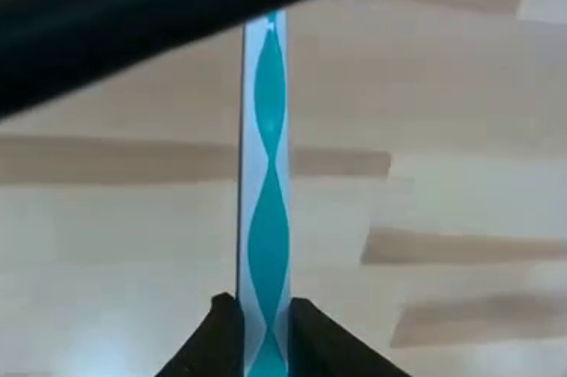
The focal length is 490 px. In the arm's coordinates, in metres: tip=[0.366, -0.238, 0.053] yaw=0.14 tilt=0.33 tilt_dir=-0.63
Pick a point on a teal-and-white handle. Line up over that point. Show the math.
Teal-and-white handle: at (264, 189)
Spot straight below the gripper: (213, 203)
Error right in the image ≈ 0.000 m
Error up in the image ≈ 0.029 m
Image right, in the arm's axes = (cos(yaw), sin(yaw)) = (cos(0.14), sin(0.14)) = (0.990, 0.140)
Image up, in the arm's axes = (-sin(yaw), cos(yaw)) = (-0.140, 0.990)
Move = error right · image right + error up · image up = 0.000 · (0.990, 0.140) + 0.029 · (-0.140, 0.990) = (-0.004, 0.029) m
Target = tip + move = (0.366, -0.238) + (-0.004, 0.029) = (0.362, -0.209) m
Length of the move = √((-0.004)² + 0.029²) = 0.029 m
Lined up to begin with (within 0.02 m)? 0.029 ≥ 0.02, so no
